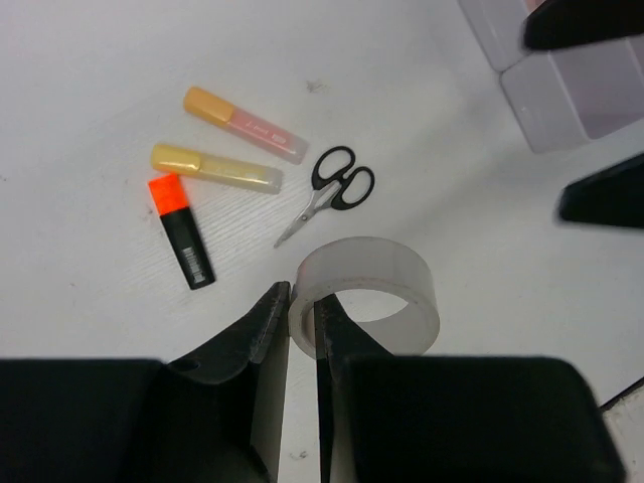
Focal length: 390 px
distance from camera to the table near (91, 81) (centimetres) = 34.9
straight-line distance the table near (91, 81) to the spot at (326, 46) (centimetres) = 21.7
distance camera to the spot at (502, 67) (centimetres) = 37.9
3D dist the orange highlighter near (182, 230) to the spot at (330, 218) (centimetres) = 13.6
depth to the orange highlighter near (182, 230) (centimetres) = 34.9
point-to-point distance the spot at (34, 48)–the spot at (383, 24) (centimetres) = 31.8
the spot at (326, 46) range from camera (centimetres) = 37.2
